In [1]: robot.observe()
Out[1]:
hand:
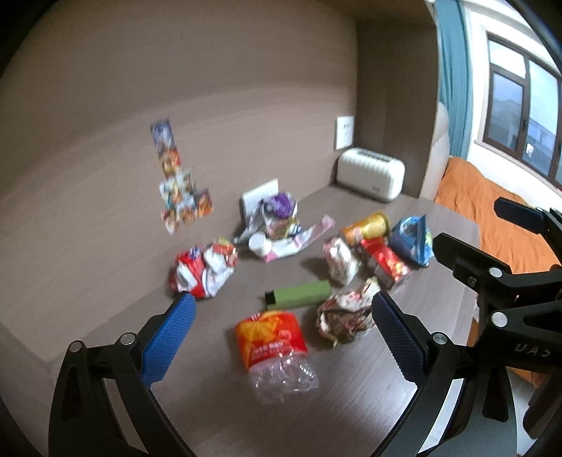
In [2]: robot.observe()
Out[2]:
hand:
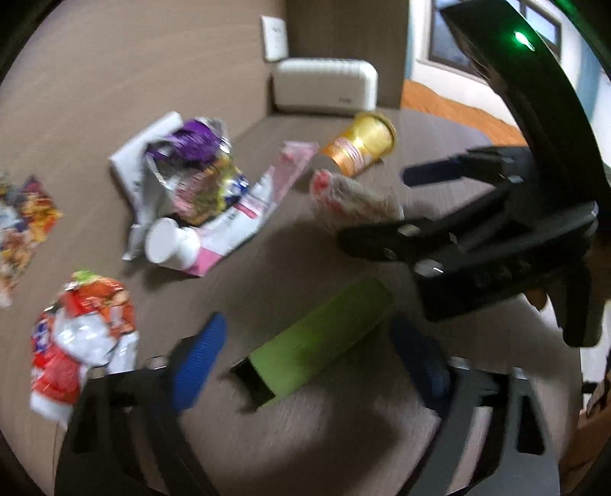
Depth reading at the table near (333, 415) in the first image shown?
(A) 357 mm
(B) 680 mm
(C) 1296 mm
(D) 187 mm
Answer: D
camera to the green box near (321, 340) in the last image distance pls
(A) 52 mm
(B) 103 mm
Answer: B
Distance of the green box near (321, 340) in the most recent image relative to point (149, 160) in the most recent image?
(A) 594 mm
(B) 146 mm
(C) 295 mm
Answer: B
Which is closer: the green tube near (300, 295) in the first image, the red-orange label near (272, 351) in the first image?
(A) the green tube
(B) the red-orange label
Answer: B
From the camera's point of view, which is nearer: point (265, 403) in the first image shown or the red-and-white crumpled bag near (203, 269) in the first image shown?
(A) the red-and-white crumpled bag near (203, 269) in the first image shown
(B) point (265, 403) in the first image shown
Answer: B
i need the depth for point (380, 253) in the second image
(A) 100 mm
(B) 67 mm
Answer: A
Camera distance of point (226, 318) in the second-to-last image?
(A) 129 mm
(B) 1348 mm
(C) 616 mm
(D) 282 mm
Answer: D
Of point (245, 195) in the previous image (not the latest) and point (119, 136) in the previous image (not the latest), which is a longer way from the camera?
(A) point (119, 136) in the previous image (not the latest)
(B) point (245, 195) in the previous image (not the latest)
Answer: B
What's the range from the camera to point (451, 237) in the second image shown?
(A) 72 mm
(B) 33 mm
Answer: A
